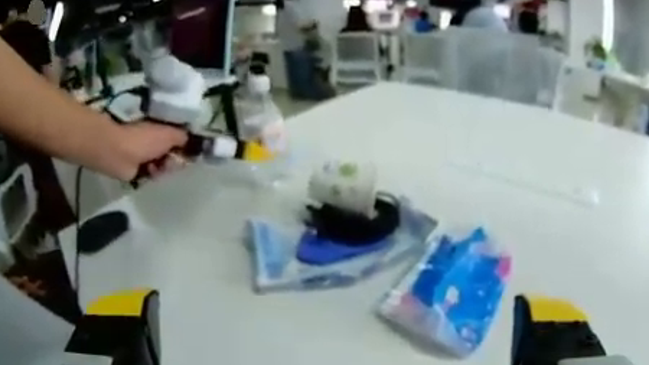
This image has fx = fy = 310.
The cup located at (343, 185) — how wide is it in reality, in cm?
About 5.6 cm.
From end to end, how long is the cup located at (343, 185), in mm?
About 81 mm.
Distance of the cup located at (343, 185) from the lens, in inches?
About 14.3 in.
